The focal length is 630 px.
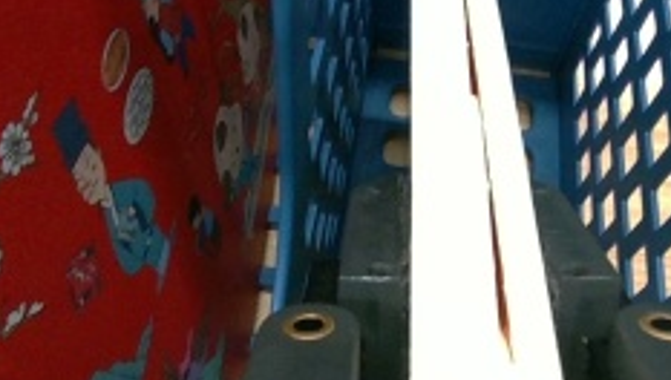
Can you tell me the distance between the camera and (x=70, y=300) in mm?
107

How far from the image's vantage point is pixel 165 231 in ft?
0.466

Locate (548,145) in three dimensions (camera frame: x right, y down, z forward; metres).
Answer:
(0.084, -0.018, 0.239)

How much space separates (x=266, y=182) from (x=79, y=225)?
0.390 feet

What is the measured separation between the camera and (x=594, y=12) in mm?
212

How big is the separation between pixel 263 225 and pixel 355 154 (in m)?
0.046

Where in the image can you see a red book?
(479, 200)

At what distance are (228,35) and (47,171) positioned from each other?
9.4cm

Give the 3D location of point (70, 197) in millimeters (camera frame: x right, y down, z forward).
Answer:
(-43, 1, 106)

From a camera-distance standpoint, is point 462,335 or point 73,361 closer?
point 462,335

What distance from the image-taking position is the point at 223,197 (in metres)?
0.181

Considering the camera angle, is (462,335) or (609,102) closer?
(462,335)

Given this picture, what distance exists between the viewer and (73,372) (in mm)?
108

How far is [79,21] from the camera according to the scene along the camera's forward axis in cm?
10.8

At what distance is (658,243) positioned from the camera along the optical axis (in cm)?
13.9

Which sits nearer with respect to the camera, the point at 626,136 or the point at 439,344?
the point at 439,344

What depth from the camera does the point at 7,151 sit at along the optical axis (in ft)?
0.299
